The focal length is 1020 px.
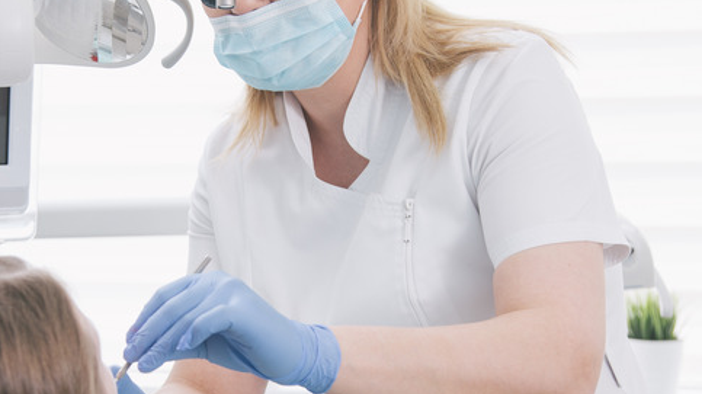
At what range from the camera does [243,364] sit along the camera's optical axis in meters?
1.11

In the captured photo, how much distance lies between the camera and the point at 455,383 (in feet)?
3.54

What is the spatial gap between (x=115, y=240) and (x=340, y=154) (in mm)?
1353

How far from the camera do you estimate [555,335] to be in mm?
1100

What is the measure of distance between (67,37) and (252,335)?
0.35 metres

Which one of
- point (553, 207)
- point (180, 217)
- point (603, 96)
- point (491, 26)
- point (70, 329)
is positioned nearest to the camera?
point (70, 329)

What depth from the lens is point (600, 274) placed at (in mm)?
1180

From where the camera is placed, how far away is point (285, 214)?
55.0 inches

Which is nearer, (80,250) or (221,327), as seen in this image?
(221,327)

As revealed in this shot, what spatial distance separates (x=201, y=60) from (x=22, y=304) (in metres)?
1.76

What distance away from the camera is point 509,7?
2.49m

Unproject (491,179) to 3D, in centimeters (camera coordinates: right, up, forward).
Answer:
(17, 2, 121)

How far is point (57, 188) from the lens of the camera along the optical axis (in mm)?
2575

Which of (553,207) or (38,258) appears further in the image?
(38,258)

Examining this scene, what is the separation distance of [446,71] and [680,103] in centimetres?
130

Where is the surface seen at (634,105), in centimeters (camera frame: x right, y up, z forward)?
(68, 22, 245)

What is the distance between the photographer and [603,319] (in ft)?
3.83

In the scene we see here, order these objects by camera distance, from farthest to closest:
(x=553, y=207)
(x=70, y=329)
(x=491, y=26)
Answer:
(x=491, y=26) > (x=553, y=207) > (x=70, y=329)

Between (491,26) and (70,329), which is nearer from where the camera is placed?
(70,329)

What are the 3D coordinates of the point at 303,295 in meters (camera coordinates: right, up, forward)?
(-0.06, -0.13, 1.37)

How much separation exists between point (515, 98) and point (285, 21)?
30 cm

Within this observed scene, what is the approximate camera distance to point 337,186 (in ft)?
4.52

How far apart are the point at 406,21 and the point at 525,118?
23 cm
